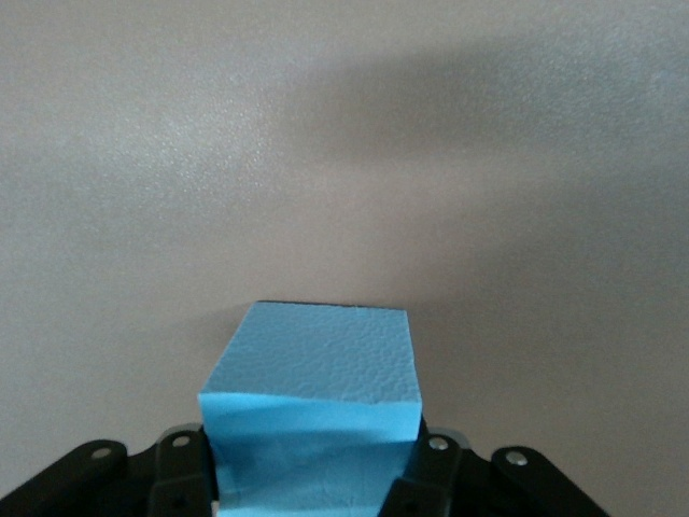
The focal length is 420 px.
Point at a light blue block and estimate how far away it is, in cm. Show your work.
Pixel: (309, 399)
Endpoints: (201, 409), (420, 409)
Apparent size = 420 − 201 = 219 px
True size ≈ 5.7 cm
Depth = focal length × true size / apparent size = 420 × 5.7 / 219 = 10.9 cm
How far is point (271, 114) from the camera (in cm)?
13.8
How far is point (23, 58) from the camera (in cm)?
13.6
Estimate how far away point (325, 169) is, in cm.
14.3
